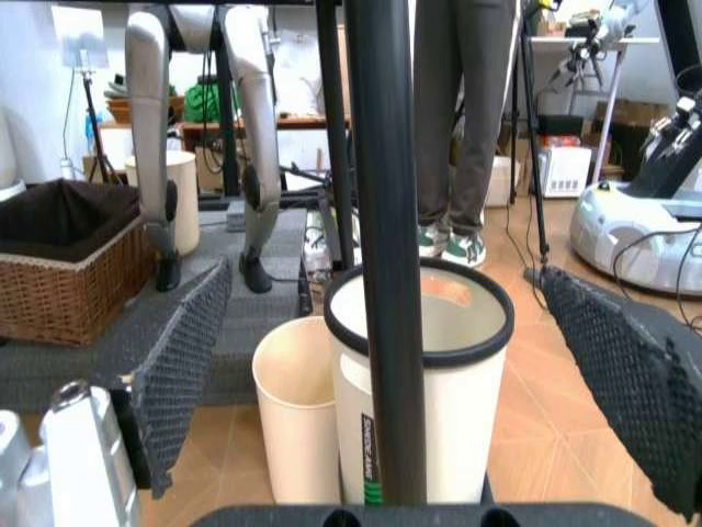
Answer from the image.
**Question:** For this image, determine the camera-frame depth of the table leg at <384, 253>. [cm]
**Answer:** About 27.3 centimetres from the camera.

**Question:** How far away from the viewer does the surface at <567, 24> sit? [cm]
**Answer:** Roughly 223.7 centimetres.

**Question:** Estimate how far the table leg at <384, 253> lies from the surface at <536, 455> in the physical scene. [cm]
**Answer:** Close to 76.4 centimetres.

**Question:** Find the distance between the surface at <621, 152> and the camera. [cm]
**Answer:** Roughly 237.2 centimetres.

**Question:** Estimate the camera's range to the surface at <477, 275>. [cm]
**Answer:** About 48.4 centimetres from the camera.

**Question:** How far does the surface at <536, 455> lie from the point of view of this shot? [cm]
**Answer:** About 81.6 centimetres.

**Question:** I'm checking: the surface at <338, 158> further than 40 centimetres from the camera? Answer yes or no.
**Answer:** yes

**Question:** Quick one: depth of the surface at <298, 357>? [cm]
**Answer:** 73.8 centimetres or so.

